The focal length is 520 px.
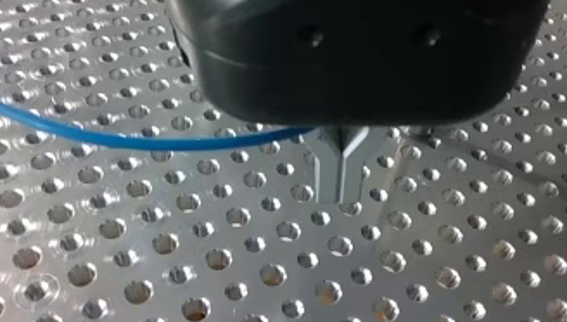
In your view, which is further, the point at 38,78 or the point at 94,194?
the point at 38,78

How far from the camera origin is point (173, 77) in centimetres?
25.3

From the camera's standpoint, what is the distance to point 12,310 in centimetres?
16.9

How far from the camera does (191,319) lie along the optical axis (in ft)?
0.578

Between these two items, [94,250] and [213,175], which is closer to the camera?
[94,250]

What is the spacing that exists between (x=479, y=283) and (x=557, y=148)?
0.094 meters

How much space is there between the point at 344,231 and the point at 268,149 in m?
0.051

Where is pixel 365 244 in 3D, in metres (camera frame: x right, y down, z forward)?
(0.031, 0.032, 0.198)

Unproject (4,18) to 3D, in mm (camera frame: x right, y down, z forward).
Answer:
(-142, -73, 273)

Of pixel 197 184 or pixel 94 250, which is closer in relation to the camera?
pixel 94 250

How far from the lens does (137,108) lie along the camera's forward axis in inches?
9.37

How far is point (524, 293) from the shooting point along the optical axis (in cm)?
18.9

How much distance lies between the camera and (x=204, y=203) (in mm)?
204

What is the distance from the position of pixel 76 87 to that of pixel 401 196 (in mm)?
153

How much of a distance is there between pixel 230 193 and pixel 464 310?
0.317 feet

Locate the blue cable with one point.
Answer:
[99, 135]

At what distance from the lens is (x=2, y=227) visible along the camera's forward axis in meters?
0.189

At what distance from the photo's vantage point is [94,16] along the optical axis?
0.282 meters
